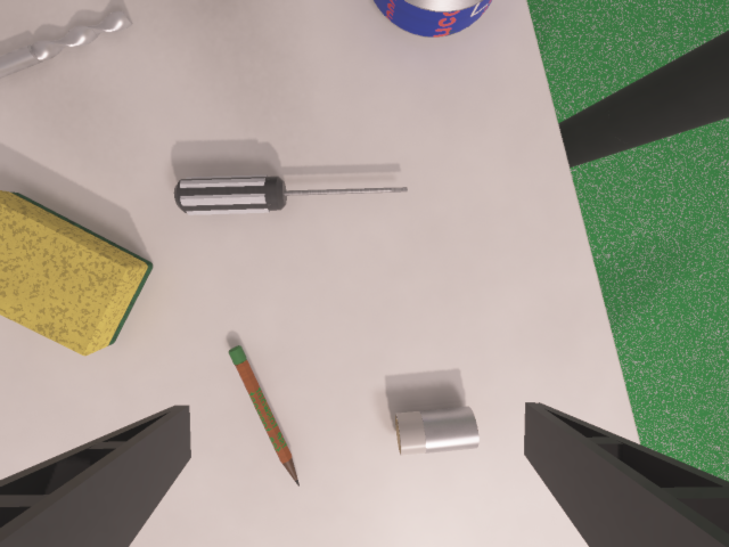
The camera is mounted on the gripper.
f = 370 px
> How far into the scene is the spot at pixel (324, 282), counting from the camera, in millimeters? Answer in JSON.
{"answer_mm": 244}
> the camera and the screwdriver located at (246, 194) less than 100 mm apart? Answer in JSON.
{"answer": false}
> Give me the range from the camera to the battery located at (436, 431). Report lengths in millimeters. Answer in JSON.
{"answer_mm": 231}
